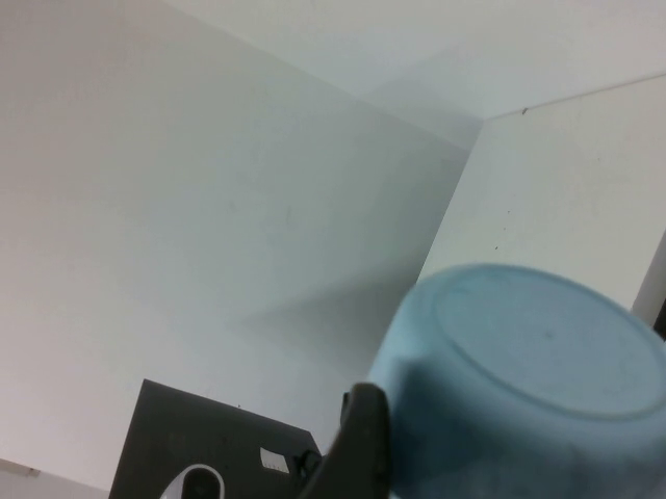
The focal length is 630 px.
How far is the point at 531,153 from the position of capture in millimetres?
952

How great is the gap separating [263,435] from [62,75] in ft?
2.254

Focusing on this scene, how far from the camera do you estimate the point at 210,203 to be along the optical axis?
45.69 inches

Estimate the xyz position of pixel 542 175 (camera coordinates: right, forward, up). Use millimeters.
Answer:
(310, 896, 117)

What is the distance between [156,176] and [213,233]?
0.472 feet

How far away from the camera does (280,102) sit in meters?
1.178

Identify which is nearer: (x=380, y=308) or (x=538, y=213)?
(x=538, y=213)

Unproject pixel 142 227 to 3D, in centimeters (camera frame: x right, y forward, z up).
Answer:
(-32.6, 113.0, 5.4)

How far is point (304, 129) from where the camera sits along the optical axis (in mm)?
1196

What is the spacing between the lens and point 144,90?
110.8 centimetres

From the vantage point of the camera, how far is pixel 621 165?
0.740m

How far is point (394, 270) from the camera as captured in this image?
1273 millimetres

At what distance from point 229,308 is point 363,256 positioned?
0.931ft

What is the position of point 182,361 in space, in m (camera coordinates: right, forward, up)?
(-0.264, 1.177, -0.195)

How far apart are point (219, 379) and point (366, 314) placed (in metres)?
0.317

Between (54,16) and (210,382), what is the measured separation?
0.696 metres

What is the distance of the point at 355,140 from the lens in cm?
122.7

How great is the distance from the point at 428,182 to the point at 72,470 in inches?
34.07

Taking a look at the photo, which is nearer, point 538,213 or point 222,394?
point 538,213

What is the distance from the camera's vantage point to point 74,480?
3.788 ft
